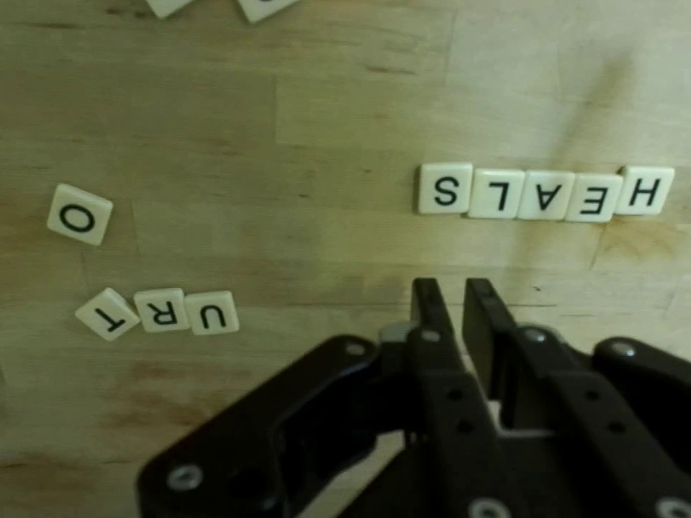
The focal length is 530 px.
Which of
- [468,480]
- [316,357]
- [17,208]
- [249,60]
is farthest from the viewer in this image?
[17,208]

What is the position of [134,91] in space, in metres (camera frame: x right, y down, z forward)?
(-0.068, -0.054, 0.172)

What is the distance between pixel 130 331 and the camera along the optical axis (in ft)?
0.723

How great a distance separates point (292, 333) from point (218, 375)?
0.040m

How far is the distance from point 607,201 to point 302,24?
0.127 m

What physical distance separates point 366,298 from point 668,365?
0.122 m

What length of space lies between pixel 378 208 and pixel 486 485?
0.135m

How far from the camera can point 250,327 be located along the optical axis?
223mm

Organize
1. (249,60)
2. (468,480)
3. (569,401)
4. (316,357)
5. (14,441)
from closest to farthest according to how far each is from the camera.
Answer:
(468,480), (569,401), (316,357), (249,60), (14,441)

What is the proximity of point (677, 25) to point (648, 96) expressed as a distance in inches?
0.90

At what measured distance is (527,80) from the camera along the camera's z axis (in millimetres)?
176

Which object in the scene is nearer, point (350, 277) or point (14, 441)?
point (350, 277)

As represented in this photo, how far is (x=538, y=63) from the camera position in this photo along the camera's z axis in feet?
0.571

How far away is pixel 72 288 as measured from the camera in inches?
8.20

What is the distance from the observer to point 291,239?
0.203 meters

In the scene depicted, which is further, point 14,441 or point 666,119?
point 14,441

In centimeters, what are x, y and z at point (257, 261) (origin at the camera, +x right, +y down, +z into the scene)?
(-3.4, 0.1, 20.7)

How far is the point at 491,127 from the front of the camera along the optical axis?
0.604ft

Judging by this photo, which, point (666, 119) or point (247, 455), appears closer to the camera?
point (247, 455)

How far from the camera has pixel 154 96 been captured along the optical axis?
6.81 inches

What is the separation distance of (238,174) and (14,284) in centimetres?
10.0

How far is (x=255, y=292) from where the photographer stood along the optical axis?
21.4 cm

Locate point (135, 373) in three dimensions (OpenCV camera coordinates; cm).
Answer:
(-9.2, 5.0, 23.2)
